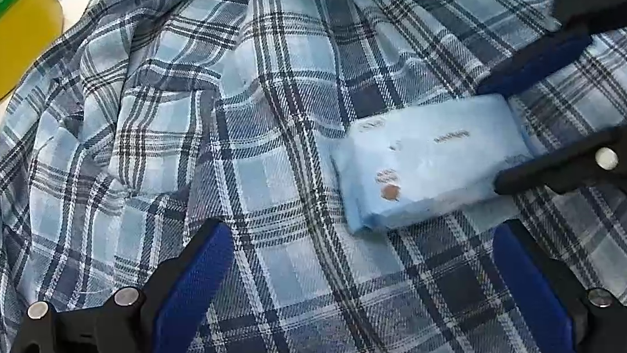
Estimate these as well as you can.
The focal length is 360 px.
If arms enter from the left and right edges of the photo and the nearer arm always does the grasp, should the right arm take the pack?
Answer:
yes
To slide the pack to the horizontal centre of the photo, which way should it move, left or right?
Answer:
left
